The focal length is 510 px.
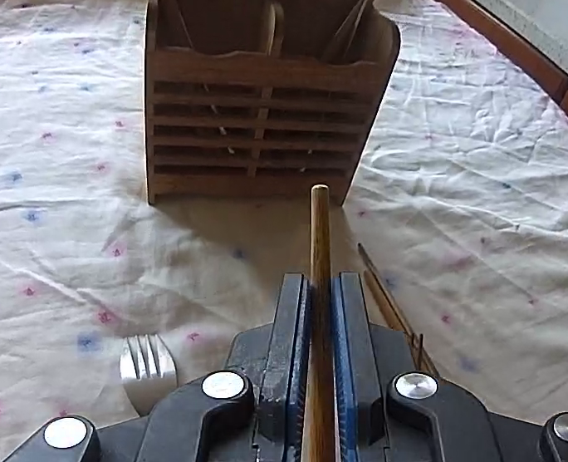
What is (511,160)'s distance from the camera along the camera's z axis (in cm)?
44.9

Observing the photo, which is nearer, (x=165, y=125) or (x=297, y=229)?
(x=165, y=125)

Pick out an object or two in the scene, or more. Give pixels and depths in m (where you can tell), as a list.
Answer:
- fork [149, 361]: 0.254 m
- wooden chopstick [321, 233]
- wooden utensil holder [267, 120]: 0.306 m

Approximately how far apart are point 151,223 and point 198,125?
72 mm

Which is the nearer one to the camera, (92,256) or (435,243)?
(92,256)

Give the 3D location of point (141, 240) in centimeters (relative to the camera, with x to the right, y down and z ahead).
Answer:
(-8.9, 0.7, 31.5)

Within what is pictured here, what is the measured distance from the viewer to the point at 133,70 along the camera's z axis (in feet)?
1.432

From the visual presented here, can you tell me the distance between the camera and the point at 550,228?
39.1 centimetres

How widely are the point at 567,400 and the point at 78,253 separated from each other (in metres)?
0.321

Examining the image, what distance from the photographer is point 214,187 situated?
34.1 cm

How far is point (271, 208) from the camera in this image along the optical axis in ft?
1.162

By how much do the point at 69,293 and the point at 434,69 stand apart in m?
0.457

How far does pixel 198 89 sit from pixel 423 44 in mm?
403

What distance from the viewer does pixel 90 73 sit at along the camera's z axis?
16.63 inches

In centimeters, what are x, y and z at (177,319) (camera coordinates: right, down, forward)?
(-6.0, 5.1, 28.4)

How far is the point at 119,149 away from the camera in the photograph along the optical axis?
1.199 ft

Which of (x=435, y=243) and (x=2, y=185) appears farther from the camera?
(x=435, y=243)

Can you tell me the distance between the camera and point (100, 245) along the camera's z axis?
1.004 ft
